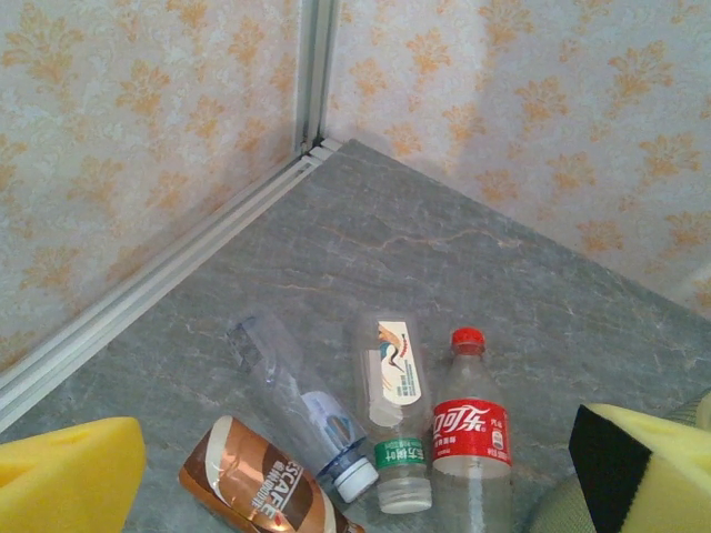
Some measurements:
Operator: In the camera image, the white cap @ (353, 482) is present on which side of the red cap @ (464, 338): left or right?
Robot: left
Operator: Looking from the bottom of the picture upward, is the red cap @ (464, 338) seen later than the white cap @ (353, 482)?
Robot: yes
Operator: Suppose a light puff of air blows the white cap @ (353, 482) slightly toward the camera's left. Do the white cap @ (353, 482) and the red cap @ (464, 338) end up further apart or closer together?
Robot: further apart
